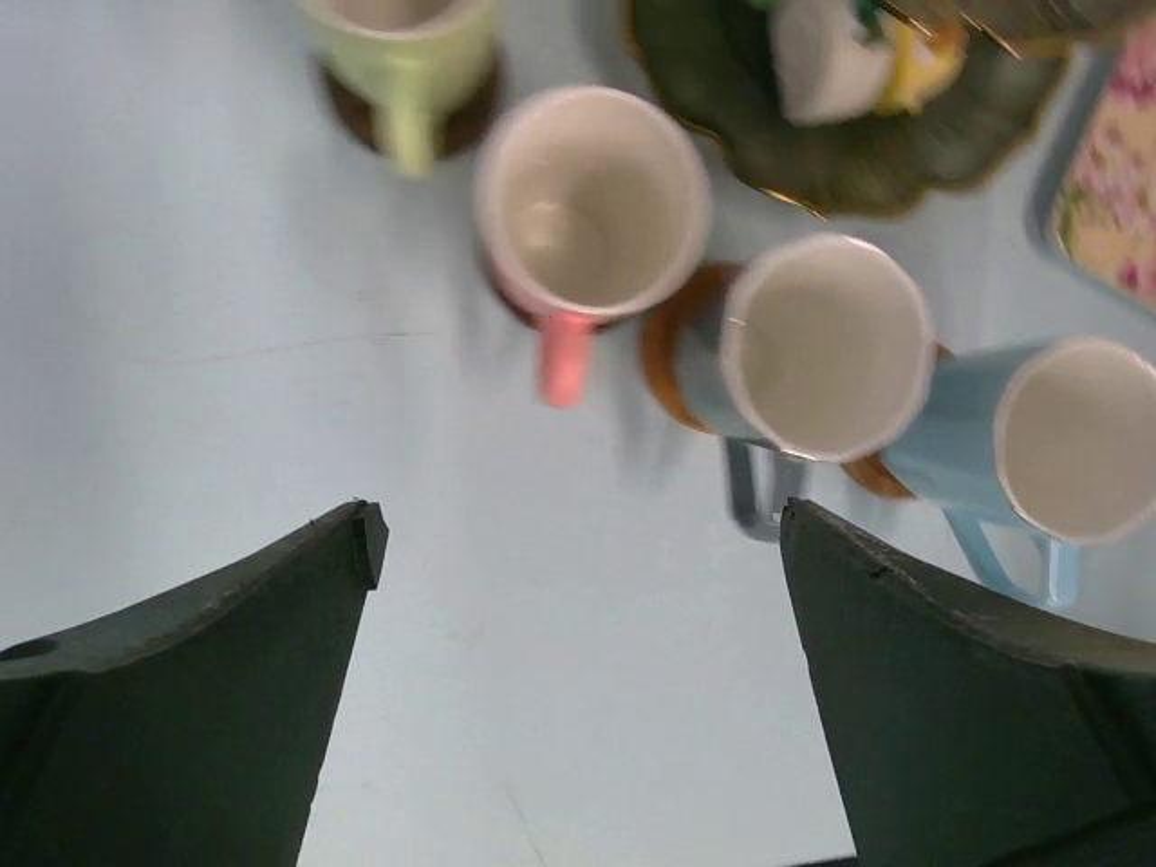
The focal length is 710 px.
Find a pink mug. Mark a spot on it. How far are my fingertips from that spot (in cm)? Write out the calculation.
Where the fingertips would meet: pixel (575, 523), depth ~ 14.9 cm
Pink mug: pixel (591, 194), depth ~ 34.0 cm
Forward = object depth - fingertip depth = 34.0 - 14.9 = 19.1 cm
Right of the fingertips ~ 0.5 cm
Down from the fingertips ~ -13.6 cm
Distance = sqrt(forward**2 + right**2 + down**2) = sqrt(19.1**2 + 0.5**2 + (-13.6)**2) = 23.5 cm
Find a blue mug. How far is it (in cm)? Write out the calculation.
Position in the image: (1034, 438)
Edge pixels: (957, 538), (1124, 348)
Apparent size = sqrt((1124 - 957)**2 + (538 - 348)**2) = 253 px
Actual size ~ 11.3 cm
Distance = focal length * actual size / apparent size = 710 * 11.3 / 253 = 31.7 cm
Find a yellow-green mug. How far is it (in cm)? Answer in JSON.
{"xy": [416, 58], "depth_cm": 25.9}
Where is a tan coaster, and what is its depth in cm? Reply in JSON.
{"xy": [876, 474], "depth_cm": 39.1}
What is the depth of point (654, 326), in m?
0.371
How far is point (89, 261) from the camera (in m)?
0.333
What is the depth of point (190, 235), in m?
0.339
